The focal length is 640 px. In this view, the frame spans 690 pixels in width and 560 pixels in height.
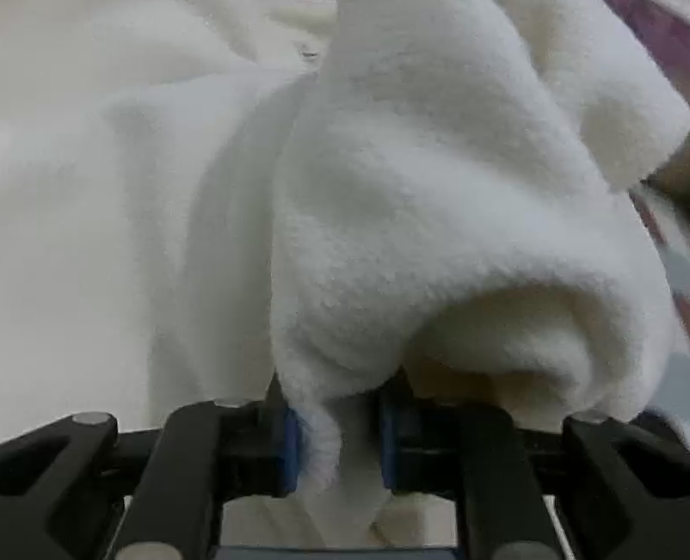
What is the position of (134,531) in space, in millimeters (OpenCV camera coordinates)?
(-24, 29, 68)

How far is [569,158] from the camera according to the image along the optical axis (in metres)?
0.098

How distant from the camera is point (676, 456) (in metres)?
0.084

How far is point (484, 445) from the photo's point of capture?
0.298 ft

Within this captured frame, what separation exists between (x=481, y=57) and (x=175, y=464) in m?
0.077

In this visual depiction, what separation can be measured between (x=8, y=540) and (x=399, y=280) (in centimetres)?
6.7

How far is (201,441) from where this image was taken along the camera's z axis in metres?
0.091

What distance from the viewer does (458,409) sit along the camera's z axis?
10.4 cm

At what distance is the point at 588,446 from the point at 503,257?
0.031 metres

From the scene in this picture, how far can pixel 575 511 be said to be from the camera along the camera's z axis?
8.6 centimetres

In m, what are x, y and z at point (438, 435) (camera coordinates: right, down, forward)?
(0.015, 0.025, 0.102)

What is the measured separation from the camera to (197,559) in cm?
6.4

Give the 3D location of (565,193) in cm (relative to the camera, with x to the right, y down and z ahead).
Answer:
(3.6, -1.4, 10.0)

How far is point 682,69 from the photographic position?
511 mm

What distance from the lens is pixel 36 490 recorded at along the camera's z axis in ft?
0.235
